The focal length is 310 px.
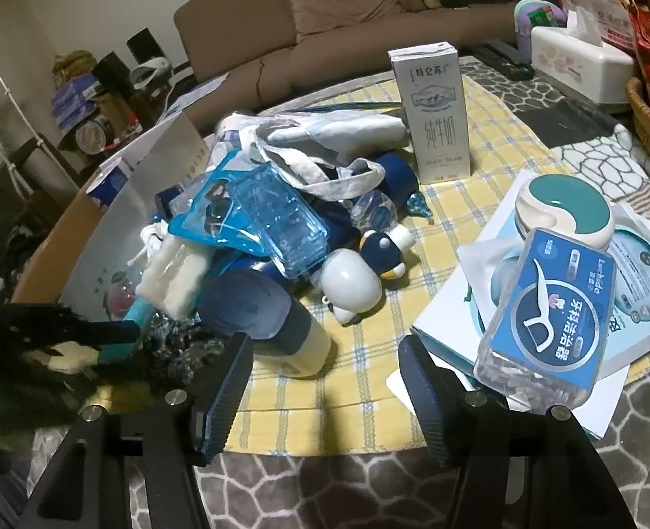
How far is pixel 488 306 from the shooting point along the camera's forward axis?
0.159 metres

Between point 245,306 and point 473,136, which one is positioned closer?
point 245,306

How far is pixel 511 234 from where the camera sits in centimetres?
18.5

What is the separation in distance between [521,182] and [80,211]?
0.669 m

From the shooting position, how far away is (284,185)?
0.710ft

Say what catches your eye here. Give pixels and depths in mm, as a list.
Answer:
- worktop [382, 405]: 174 mm
- brown sofa [348, 2]: 1016 mm
- bench [333, 499]: 145 mm

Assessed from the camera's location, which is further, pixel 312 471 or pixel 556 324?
pixel 312 471

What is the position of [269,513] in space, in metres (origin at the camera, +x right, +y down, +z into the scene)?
(-0.036, 0.162, 0.147)

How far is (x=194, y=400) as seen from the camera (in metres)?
0.076

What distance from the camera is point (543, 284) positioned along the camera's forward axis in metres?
0.119

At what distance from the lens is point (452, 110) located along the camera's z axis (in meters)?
0.218

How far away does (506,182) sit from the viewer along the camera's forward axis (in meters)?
0.244

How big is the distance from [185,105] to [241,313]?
3.913 feet

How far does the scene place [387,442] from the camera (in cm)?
15.8

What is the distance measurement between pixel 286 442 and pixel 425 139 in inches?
10.39

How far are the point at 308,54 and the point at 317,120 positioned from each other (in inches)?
35.77

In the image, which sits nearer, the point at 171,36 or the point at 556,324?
the point at 556,324

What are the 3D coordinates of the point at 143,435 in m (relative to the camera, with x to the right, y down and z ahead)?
(-0.049, 0.047, 0.063)
